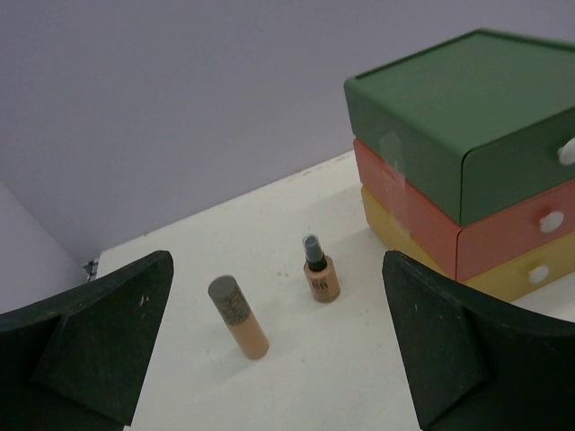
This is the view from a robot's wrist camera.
Input: Seen from the camera, in which direction would pushing the bottle at (318,268) sideways never bring it nearer to the dark cap at (225,292): right or left? Answer in JSON.
Output: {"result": "right"}
Input: Which side of the frame, right or left, holds the green box at (470,116)? Answer in JSON.
Output: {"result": "right"}
Input: If I widen the canvas only on the side where the dark cap at (225,292) lies relative to the gripper, do I extend the right or left edge? Answer in JSON.
Output: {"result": "left"}
Input: If the green box at (470,116) gets towed away from the middle of the image, which side goes first, left or right? Answer in JSON.
Output: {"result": "right"}
